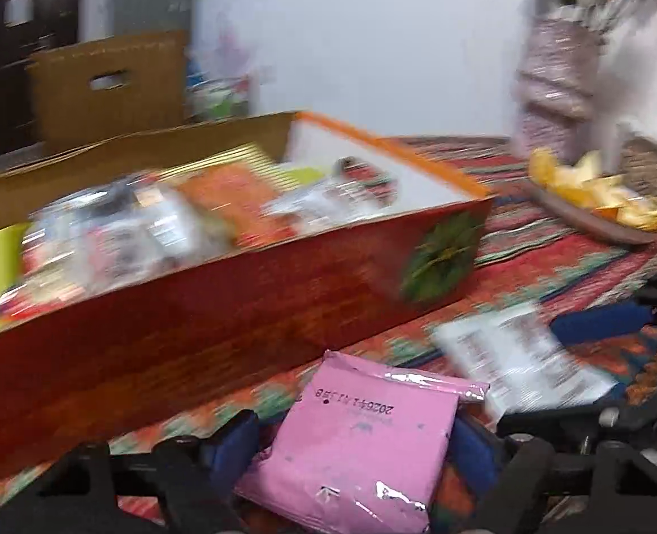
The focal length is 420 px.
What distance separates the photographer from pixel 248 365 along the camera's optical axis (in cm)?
17.0

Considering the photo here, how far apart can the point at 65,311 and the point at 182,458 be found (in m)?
0.061

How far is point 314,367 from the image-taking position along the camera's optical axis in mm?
190

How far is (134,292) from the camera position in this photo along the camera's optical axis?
123mm

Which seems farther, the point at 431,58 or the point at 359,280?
the point at 431,58

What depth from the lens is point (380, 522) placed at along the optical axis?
104 mm

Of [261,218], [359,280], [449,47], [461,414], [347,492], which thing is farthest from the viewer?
[449,47]

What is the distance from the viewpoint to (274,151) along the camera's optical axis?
1.216ft

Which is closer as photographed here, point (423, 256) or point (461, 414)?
point (461, 414)

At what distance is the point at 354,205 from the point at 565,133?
0.460 m

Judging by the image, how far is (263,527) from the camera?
0.120 metres

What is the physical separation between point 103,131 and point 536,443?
100.0 centimetres

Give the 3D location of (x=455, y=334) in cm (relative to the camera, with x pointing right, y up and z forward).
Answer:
(6.1, -3.2, 19.7)

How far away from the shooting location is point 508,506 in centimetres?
6.2

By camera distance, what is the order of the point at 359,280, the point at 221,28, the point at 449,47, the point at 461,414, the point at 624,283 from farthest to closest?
the point at 221,28, the point at 449,47, the point at 624,283, the point at 359,280, the point at 461,414

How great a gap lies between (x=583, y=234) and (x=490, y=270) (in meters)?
0.161

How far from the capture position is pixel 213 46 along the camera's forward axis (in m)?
2.082

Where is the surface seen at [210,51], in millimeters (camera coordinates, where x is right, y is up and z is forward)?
(-676, 1239, 2127)

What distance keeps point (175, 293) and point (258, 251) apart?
32mm

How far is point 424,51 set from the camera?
0.903m

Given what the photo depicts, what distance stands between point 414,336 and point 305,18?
1405 millimetres

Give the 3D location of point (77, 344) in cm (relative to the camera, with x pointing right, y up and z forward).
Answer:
(-8.2, -2.3, 11.8)

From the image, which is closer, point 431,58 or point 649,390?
point 649,390
